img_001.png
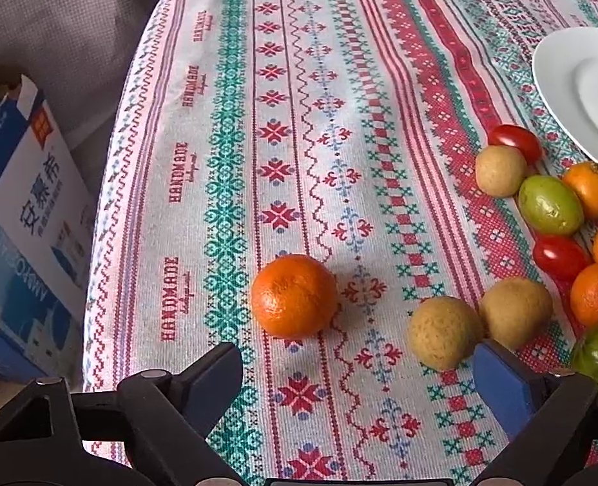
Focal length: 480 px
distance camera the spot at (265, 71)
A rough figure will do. 29 cm
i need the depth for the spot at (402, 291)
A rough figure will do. 20 cm
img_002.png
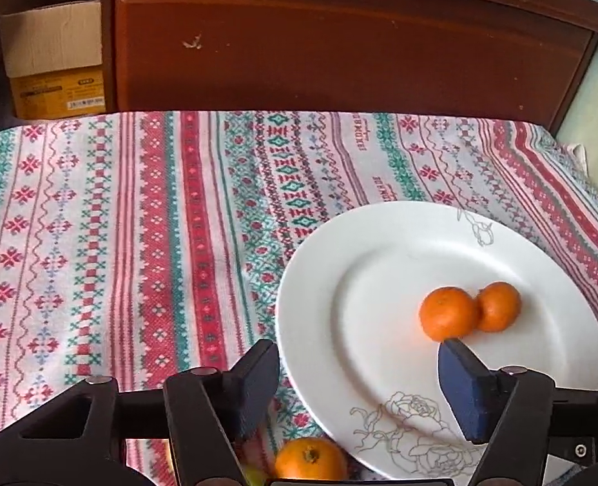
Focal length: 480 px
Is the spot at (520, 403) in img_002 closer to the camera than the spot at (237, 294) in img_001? Yes
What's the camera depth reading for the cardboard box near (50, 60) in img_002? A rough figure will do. 43 cm
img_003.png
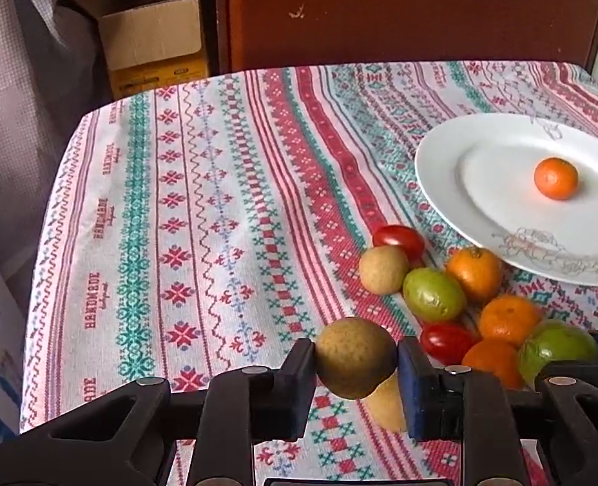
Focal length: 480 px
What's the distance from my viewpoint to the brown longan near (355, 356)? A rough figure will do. 15 cm
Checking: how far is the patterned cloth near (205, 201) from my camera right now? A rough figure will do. 32 cm
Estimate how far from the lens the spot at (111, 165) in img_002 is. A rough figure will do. 33 cm
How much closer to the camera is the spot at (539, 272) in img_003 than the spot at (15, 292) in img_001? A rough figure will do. 17 cm
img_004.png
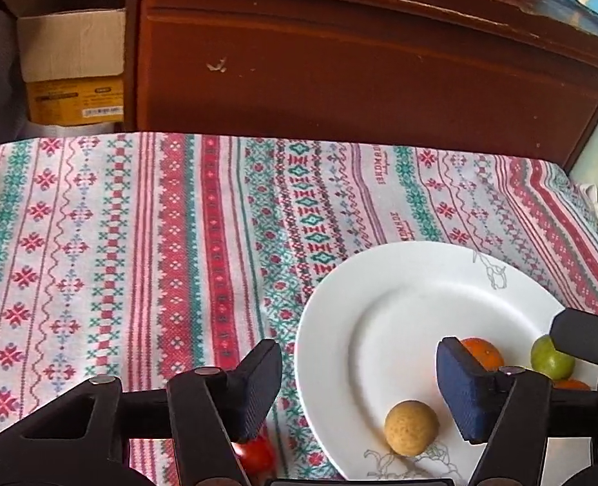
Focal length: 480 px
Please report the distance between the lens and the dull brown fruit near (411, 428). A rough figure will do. 22 cm
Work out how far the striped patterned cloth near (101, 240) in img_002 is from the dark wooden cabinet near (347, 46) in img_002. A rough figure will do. 24 cm
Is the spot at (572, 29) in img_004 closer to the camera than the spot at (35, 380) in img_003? No
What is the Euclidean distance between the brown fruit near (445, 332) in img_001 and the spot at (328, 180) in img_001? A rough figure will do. 10 cm
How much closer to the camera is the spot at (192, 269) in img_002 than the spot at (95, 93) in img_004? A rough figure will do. 20 cm
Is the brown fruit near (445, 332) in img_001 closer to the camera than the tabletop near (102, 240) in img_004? Yes
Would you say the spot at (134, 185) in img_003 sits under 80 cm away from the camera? Yes
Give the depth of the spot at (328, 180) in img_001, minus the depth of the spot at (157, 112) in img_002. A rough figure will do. -11 cm
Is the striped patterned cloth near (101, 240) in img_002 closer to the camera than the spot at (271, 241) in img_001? No
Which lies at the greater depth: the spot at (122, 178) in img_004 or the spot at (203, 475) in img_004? The spot at (122, 178) in img_004
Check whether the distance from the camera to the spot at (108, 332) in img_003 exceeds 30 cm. No
